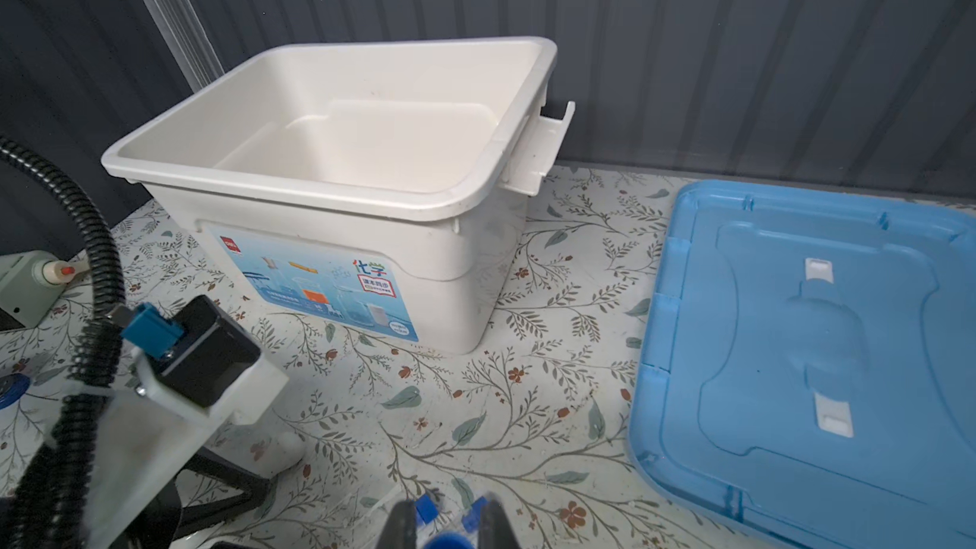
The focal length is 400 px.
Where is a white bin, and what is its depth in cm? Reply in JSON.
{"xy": [349, 169], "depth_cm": 50.7}
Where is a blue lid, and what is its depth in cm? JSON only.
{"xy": [837, 401], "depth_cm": 27.6}
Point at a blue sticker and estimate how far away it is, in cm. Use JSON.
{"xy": [330, 283], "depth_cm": 33.0}
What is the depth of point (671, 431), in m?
0.280
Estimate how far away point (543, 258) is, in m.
0.419
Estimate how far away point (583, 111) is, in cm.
51.0
